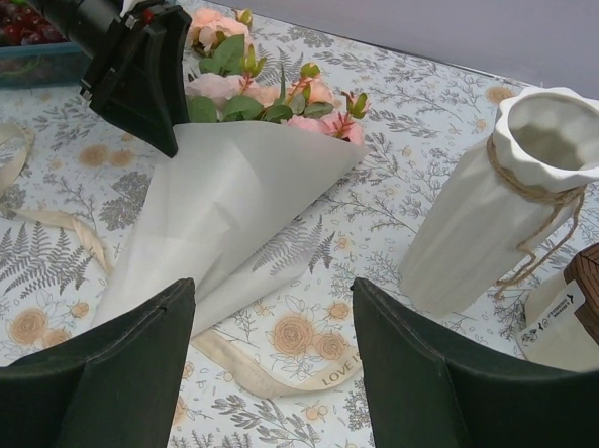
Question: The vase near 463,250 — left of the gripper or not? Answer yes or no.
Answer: No

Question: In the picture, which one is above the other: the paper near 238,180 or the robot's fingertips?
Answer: The paper near 238,180 appears above the robot's fingertips in the picture.

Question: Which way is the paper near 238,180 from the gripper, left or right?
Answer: I'd say left.

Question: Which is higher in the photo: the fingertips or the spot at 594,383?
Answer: The fingertips are higher in the photo.

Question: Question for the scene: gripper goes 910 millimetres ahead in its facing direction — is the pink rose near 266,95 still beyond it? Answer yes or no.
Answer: No

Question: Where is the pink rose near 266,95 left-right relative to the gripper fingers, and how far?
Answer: Close to 13 millimetres to the left.

